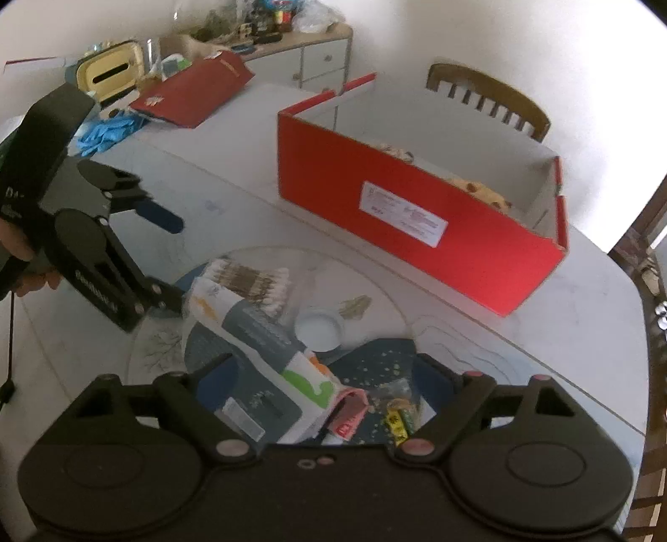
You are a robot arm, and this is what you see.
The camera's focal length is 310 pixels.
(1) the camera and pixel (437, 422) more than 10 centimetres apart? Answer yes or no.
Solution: No
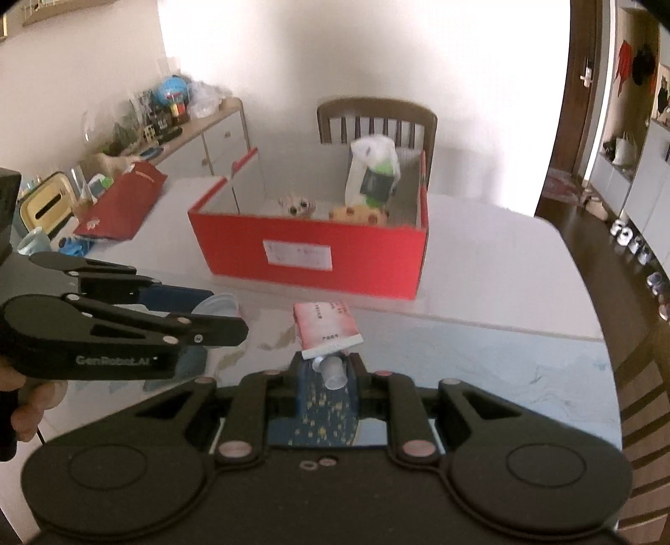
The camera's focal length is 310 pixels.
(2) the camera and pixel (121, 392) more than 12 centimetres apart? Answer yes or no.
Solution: Yes
